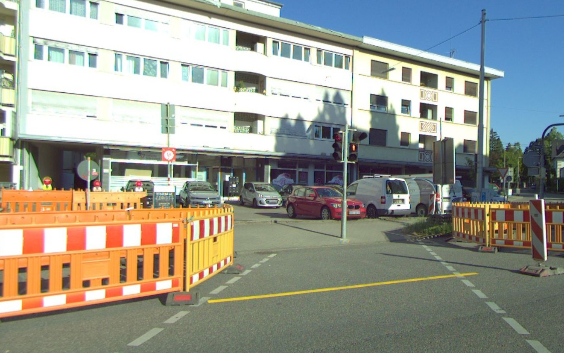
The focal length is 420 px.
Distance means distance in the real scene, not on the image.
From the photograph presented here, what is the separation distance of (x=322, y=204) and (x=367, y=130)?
64.9 ft

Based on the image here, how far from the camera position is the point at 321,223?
47.8 feet

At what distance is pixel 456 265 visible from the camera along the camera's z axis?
7.73 meters

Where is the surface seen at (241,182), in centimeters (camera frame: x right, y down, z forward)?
(-293, 42, 3092)

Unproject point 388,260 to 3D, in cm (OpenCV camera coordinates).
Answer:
(214, 162, 831)

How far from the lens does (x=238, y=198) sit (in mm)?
29425

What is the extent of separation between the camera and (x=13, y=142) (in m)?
23.3

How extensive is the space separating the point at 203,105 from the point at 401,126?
698 inches

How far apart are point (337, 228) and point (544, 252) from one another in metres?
7.05

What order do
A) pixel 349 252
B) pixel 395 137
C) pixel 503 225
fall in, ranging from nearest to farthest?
pixel 349 252 < pixel 503 225 < pixel 395 137

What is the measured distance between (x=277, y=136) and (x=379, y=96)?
10.5 metres

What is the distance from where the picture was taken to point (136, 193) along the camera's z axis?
13828 millimetres

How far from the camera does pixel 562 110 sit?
127 ft

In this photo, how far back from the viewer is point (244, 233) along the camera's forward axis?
12060 millimetres

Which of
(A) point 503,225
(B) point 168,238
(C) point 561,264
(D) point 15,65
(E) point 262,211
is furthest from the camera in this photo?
(D) point 15,65

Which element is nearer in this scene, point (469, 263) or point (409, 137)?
point (469, 263)

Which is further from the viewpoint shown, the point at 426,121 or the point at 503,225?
the point at 426,121

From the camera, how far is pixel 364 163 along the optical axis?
3623cm

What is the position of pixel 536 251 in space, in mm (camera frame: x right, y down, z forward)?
(4537, 1285, 7258)

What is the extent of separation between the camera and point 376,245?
1065 centimetres

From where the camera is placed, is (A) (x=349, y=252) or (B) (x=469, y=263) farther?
(A) (x=349, y=252)

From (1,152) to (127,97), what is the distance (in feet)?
23.4

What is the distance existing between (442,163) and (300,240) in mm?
7053
